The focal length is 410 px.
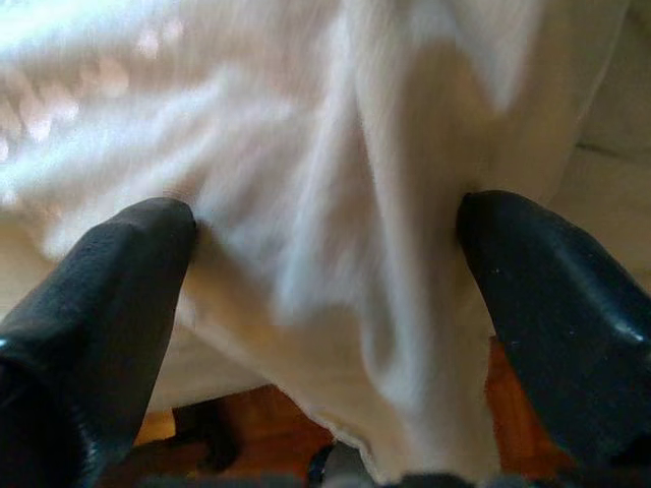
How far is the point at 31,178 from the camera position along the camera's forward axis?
3.99 inches

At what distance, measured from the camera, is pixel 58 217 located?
0.11m

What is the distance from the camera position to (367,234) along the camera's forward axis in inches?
3.43

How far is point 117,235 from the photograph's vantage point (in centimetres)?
7.0

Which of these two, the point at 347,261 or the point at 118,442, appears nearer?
the point at 118,442

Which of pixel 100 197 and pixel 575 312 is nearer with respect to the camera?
pixel 575 312

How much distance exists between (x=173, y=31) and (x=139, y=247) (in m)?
0.05

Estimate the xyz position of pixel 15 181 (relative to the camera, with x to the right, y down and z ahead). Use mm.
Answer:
(-78, -15, 102)

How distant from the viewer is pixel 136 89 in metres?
0.10

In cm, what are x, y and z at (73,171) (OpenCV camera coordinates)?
(-6.2, -1.7, 10.0)

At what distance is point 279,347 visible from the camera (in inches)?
4.11

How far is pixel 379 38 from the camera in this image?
7.3 cm

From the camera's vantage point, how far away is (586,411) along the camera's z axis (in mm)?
62

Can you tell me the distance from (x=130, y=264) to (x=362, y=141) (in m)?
0.05

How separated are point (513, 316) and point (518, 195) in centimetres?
2.5

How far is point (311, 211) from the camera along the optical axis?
0.09 meters

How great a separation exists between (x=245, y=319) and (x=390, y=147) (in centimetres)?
5.6

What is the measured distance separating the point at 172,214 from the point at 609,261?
8.1 centimetres

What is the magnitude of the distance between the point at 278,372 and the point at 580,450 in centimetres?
7.2

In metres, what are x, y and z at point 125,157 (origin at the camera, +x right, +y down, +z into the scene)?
(-0.047, -0.020, 0.097)

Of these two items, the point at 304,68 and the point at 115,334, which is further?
the point at 304,68
